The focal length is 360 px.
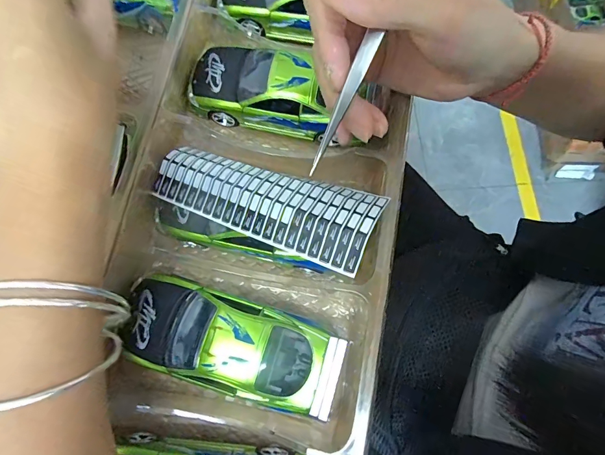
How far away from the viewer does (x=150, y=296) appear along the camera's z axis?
0.688 ft

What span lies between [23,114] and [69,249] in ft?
0.17

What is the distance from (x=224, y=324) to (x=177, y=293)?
0.123 ft

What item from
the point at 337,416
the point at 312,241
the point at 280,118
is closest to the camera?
the point at 312,241

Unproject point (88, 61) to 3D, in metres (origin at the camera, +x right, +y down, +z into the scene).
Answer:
(-0.090, -0.069, 0.153)

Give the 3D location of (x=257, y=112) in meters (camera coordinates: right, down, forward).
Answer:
(-0.030, -0.076, 0.242)

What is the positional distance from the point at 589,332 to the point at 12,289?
297mm

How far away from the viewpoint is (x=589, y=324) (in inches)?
8.95

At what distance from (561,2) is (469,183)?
1.762 ft

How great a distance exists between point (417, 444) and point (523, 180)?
97.0 cm

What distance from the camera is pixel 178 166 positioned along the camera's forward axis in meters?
0.23

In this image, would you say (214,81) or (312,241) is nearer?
(312,241)

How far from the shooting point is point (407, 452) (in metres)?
0.33

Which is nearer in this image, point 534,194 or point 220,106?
point 220,106

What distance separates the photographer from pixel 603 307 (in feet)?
0.74

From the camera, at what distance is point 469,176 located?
107.5 centimetres

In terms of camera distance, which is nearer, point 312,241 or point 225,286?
point 312,241

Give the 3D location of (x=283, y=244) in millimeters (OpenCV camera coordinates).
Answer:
(-10, 9, 201)

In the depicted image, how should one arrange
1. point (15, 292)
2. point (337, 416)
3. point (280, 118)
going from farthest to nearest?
point (280, 118)
point (337, 416)
point (15, 292)

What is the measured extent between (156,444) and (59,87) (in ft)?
0.60

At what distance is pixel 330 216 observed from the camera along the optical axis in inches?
7.65

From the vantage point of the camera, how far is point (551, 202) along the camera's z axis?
106.2 centimetres

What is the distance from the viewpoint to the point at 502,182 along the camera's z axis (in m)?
1.07
